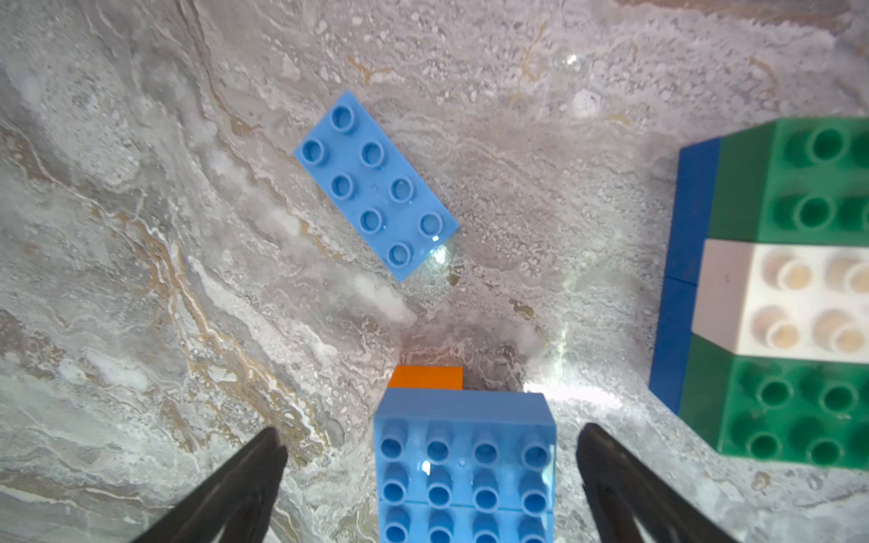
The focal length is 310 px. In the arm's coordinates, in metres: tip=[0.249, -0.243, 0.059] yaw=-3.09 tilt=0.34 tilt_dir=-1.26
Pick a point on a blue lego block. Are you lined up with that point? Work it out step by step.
Blue lego block: at (462, 469)
Spot straight below the gripper: (434, 418)
Offset right in the picture ≈ 0.010 m
Offset up in the picture ≈ -0.016 m
Picture right, in the arm's axes = (cos(yaw), sin(yaw)) = (cos(-3.09), sin(-3.09)) = (-0.999, -0.052)
Picture up, in the arm's axes = (-sin(yaw), cos(yaw)) = (0.052, -0.999)
Move = offset right × picture right + offset up × picture up = 0.010 × (-0.999, -0.052) + (-0.016) × (0.052, -0.999) = (-0.011, 0.015) m
New position = tip + move = (0.249, -0.243) + (-0.011, 0.015) = (0.238, -0.228) m
Distance to move = √((-0.011)² + 0.015²) = 0.019 m
Lined up (within 0.02 m)? 0.019 < 0.02, so yes
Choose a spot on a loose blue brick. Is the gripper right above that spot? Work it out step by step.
Loose blue brick: at (376, 186)
Spot straight below the gripper: (434, 418)
Offset right in the picture ≈ -0.023 m
Offset up in the picture ≈ 0.075 m
Picture right, in the arm's axes = (cos(yaw), sin(yaw)) = (cos(-3.09), sin(-3.09)) = (-0.999, -0.052)
Picture up, in the arm's axes = (-sin(yaw), cos(yaw)) = (0.052, -0.999)
Move = offset right × picture right + offset up × picture up = -0.023 × (-0.999, -0.052) + 0.075 × (0.052, -0.999) = (0.027, -0.074) m
New position = tip + move = (0.249, -0.243) + (0.027, -0.074) = (0.276, -0.317) m
Distance to move = √(0.027² + (-0.074)²) = 0.079 m
Lined up (within 0.02 m)? 0.079 ≥ 0.02, so no
